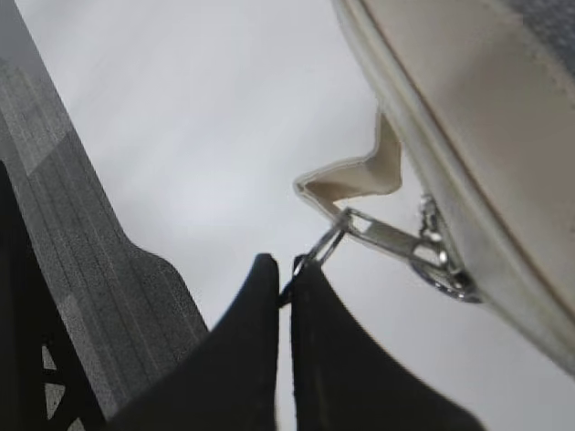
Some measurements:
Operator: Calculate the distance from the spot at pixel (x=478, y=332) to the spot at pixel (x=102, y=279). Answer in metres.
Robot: 1.150
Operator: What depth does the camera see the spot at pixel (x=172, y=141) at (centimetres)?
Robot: 32.9
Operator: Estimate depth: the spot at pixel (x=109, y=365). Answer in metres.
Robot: 1.112
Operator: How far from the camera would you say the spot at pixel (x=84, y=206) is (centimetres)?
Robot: 129.4
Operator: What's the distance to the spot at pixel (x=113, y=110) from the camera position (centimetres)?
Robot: 37.1
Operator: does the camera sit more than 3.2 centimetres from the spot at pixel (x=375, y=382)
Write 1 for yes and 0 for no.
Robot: 1
